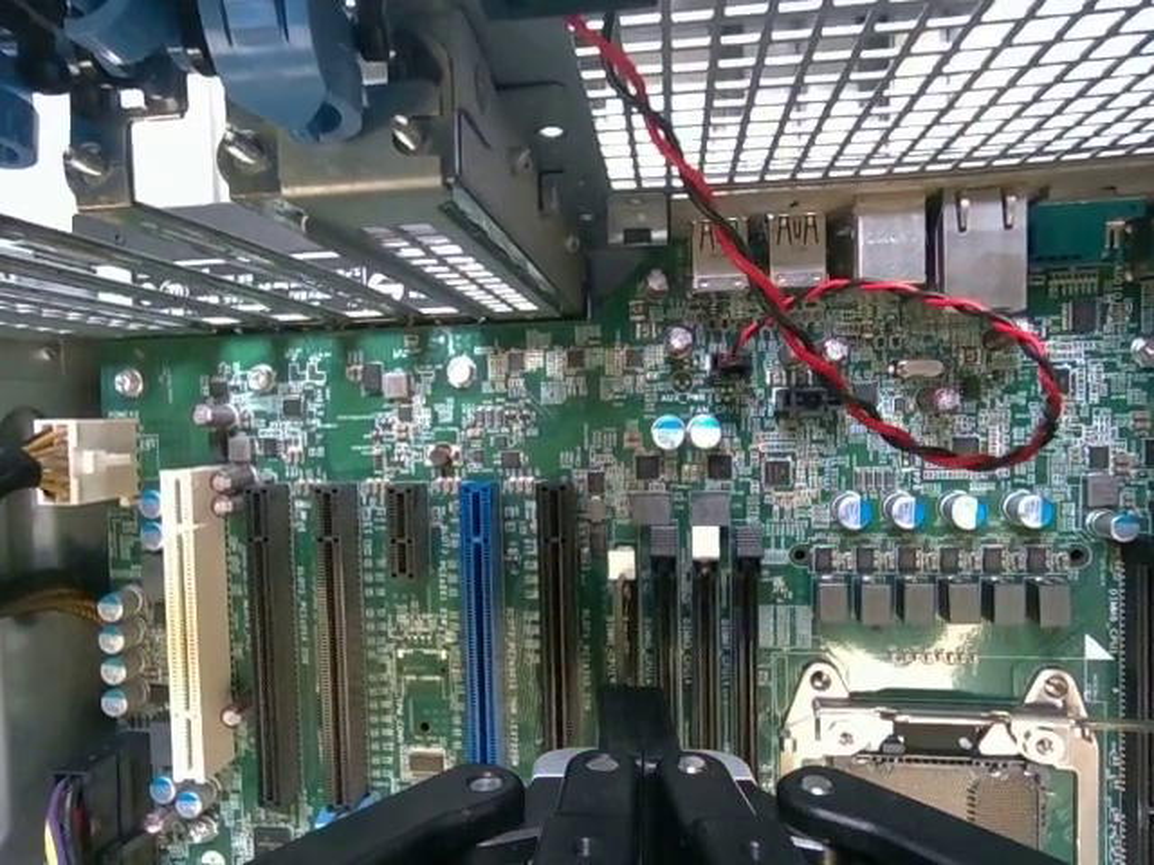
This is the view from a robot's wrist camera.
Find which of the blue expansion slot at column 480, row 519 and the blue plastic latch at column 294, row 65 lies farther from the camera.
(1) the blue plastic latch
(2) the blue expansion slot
(2)
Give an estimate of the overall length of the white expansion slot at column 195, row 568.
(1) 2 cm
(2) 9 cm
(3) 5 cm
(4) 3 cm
(2)
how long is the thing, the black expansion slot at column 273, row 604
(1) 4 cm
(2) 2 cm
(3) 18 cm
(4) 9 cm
(4)
